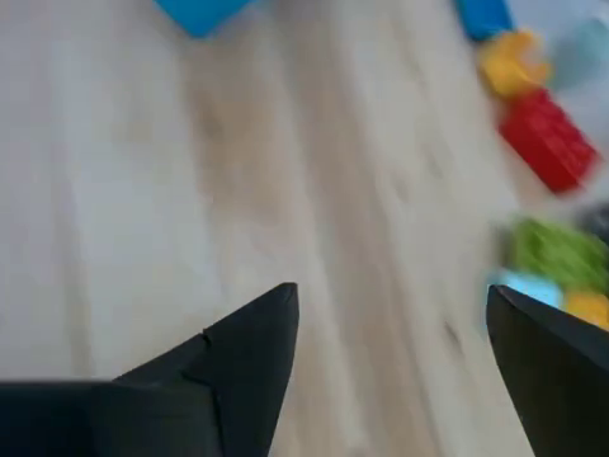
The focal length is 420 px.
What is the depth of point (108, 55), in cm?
15.8
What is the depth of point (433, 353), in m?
0.192
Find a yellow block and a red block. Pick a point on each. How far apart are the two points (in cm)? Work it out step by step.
Yellow block: pixel (514, 67), depth: about 24.3 cm
Red block: pixel (539, 132), depth: about 24.2 cm
Difference in the image plane: about 4.1 cm
Depth difference = 24.3 - 24.2 = 0.1 cm
Distance = sqrt(difference in the image plane^2 + depth difference^2) = sqrt(4.1^2 + 0.1^2) = 4.1 cm
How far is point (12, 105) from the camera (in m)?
0.139
